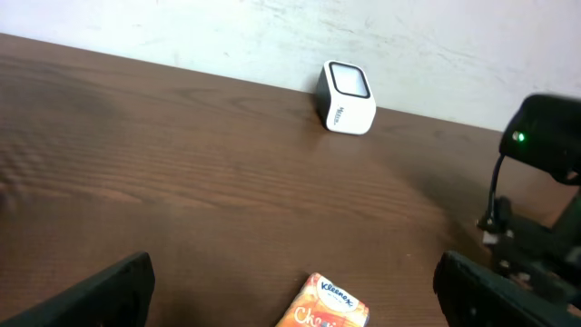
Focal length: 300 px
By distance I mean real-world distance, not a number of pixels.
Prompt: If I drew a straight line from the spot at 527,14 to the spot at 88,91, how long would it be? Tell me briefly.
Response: It's about 0.810 m.

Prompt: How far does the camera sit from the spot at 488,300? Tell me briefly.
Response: Depth: 0.067 m.

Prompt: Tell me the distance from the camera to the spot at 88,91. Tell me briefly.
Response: About 0.409 m.

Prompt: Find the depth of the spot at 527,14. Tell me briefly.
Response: I'd say 0.592 m.

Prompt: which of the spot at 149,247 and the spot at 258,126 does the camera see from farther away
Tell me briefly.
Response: The spot at 258,126.

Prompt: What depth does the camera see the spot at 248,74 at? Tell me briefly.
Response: Approximately 0.583 m.

